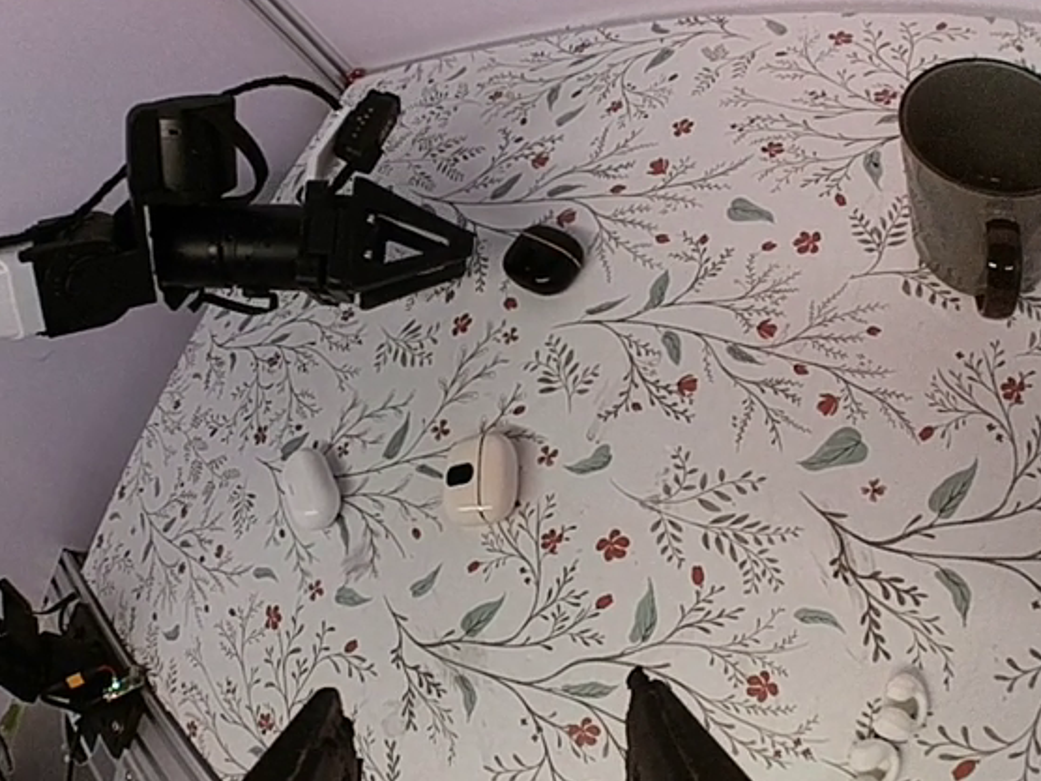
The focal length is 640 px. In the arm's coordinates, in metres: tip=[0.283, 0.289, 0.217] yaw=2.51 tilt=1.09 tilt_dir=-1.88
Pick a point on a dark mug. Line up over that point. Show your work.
Dark mug: pixel (987, 124)
Spot straight below the gripper: (737, 711)
Offset right in the image ≈ 0.201 m
Offset up in the image ≈ 0.218 m
Image right, in the arm's axes = (cos(yaw), sin(yaw)) = (cos(2.51), sin(2.51)) = (-0.807, 0.590)
Image up, in the arm's axes = (-sin(yaw), cos(yaw)) = (-0.590, -0.807)
Move = offset right * image right + offset up * image up = 0.201 * (-0.807, 0.590) + 0.218 * (-0.590, -0.807) = (-0.291, -0.057) m
Target = tip + move = (0.283, 0.289) + (-0.291, -0.057) = (-0.008, 0.232) m
Length of the move = sqrt((-0.291)^2 + (-0.057)^2) = 0.297 m
Lined up before the move (within 0.02 m)? 0.297 >= 0.02, so no
